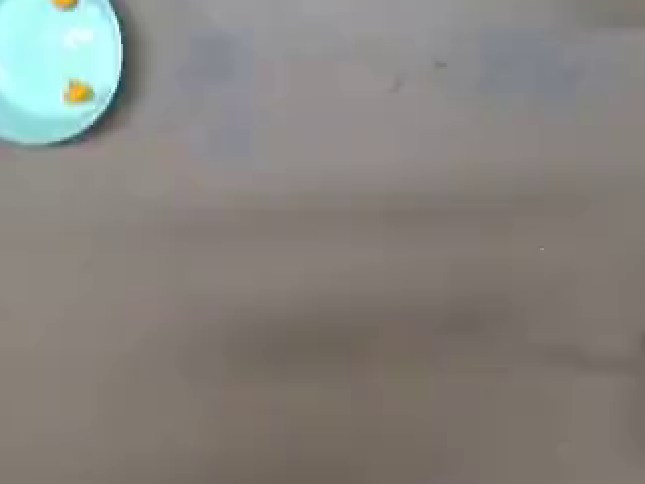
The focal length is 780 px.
what depth is pixel (142, 281) at
Answer in a sentence.
=> Pixel (142, 281) appears at a camera distance of 574 mm.
Find the distance between pixel (623, 111) and the camera. Answer in a sentence.
=> Pixel (623, 111) is at a depth of 555 mm.
Report the point-to-point distance between pixel (385, 353) and pixel (367, 220). Tell me briefly.
=> Straight-line distance, pixel (385, 353) to pixel (367, 220): 102 mm.
depth from camera for pixel (385, 353)
Answer in a sentence.
=> From where the picture was taken, pixel (385, 353) is about 587 mm away.
Checking: how far is pixel (335, 140) from my camera right now? Answer in a sentence.
=> Pixel (335, 140) sits 555 mm from the camera.
What distance is pixel (367, 220) from the camera at? Answer in a sentence.
=> Pixel (367, 220) has a depth from the camera of 567 mm.
